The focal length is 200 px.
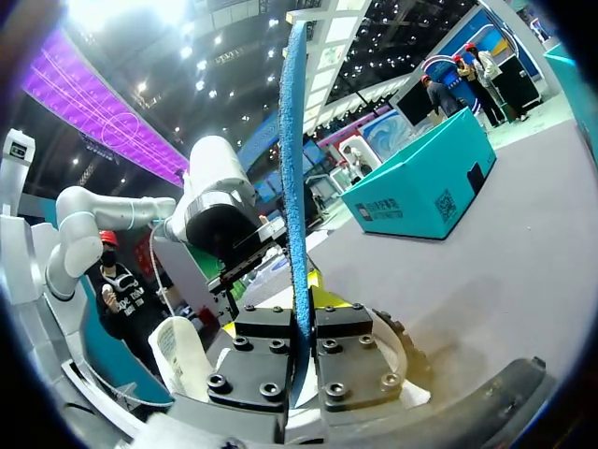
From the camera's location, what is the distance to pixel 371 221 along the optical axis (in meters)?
0.50

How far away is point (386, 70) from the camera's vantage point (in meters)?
6.87

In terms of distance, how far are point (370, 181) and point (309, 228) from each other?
7.00m

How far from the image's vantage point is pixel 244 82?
5.62 m

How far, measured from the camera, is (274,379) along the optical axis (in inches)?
1.74

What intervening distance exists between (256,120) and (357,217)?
8386 millimetres

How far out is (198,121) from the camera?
19.235 feet

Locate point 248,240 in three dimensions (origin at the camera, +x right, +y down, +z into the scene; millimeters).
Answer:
(-66, 31, 231)

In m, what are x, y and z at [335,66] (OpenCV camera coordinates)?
(1.320, -6.009, 6.325)

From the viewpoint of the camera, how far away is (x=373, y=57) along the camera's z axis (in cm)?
621.6

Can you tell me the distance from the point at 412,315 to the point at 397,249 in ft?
0.63

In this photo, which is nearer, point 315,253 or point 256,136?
point 315,253

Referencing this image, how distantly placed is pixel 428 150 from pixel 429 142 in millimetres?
15

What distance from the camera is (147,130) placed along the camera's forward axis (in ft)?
14.38

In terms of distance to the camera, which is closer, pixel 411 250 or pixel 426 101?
pixel 411 250

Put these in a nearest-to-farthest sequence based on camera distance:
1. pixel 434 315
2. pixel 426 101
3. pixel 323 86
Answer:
pixel 434 315
pixel 426 101
pixel 323 86

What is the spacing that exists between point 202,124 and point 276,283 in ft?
24.26

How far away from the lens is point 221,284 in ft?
0.72

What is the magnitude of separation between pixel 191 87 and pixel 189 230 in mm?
6832

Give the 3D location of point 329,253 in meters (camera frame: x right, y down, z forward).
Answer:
(0.091, 0.135, 0.678)

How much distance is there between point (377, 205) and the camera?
0.42m

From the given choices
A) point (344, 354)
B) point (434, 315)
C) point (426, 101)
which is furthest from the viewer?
point (426, 101)

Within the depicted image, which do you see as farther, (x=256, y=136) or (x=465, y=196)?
(x=256, y=136)
